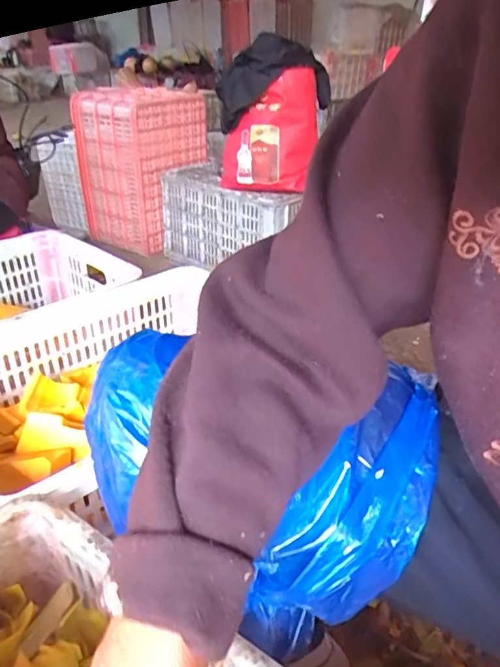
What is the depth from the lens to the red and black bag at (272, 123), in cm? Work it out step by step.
Edge pixels: (272, 33), (272, 192)
Actual size parallel to the image plane: about 42.3 cm
Apparent size = 192 - 33 = 159 px
Focal length: about 520 px
Distance = focal length * actual size / apparent size = 520 * 42.3 / 159 = 138.3 cm
